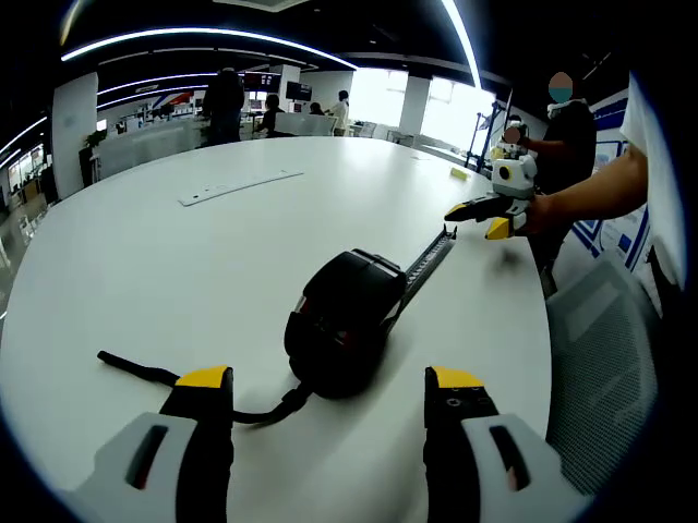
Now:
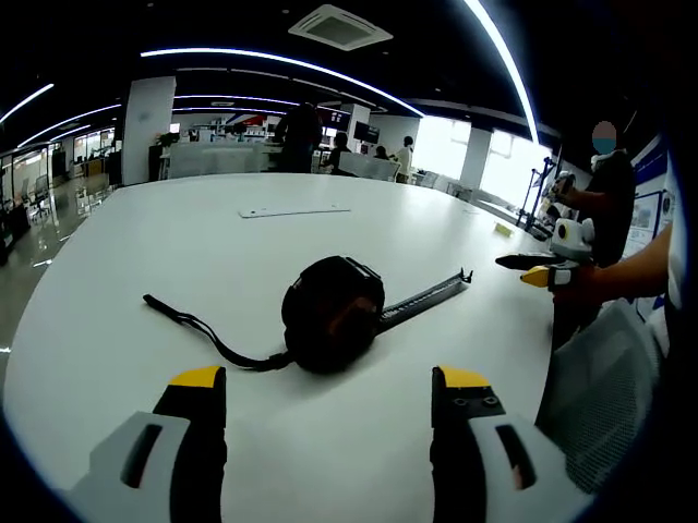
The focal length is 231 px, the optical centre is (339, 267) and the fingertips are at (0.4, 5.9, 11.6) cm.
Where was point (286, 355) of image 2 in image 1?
[300, 389]
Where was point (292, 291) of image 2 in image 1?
[295, 316]
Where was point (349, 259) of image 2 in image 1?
[359, 253]
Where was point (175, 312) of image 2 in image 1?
[139, 367]
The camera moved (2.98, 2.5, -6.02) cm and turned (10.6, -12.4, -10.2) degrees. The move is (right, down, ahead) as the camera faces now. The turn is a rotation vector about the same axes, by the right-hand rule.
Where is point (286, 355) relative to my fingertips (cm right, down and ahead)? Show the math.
Match in image 1: (300, 389)
Lens distortion: significant, but it mostly cancels in the depth
With the camera's turn undone = (300, 389) rotated by (-10.6, 12.4, 10.2) degrees = (322, 440)
Disparity in y = 440 - 355 = 85 px
Pixels from centre = 440 - 267 = 173 px
Depth = (focal length * move down - pixels from centre * move ahead) / disparity = (231 * 2.5 - 173 * (-6.02)) / 85 = (577.5 - (-1041.46)) / 85 = 1618.96 / 85 = 19.0 cm
Right of the camera ≈ -4.7 cm
Down from the camera ≈ 7.9 cm
From the fingertips = (right, down, depth) - fingertips = (-4.7, 7.9, 19.0) - (0.4, 5.9, 11.6) = (-5.1, 2.0, 7.4) cm
Would closing now pinch that exact spot? no
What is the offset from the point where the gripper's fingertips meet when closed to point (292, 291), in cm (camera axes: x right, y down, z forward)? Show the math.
Match in image 1: (295, 316)
Lens distortion: small
With the camera's turn undone = (295, 316) rotated by (-10.6, 12.4, 10.2) degrees = (332, 357)
Disparity in y = 357 - 291 = 66 px
Pixels from centre = 357 - 267 = 90 px
Depth = (focal length * move down - pixels from centre * move ahead) / disparity = (231 * 2.5 - 90 * (-6.02)) / 66 = (577.5 - (-541.8)) / 66 = 1119.3 / 66 = 17.0 cm
Right of the camera = (x - centre x) * depth / focal length = (292 - 339) * 17.0 / 231 = -3.5 cm
Down from the camera = (y - centre y) * depth / focal length = (291 - 267) * 17.0 / 231 = 1.8 cm
From the fingertips = (right, down, depth) - fingertips = (-3.5, 1.8, 17.0) - (0.4, 5.9, 11.6) = (-3.9, -4.1, 5.4) cm
Would closing now pinch that exact spot? no
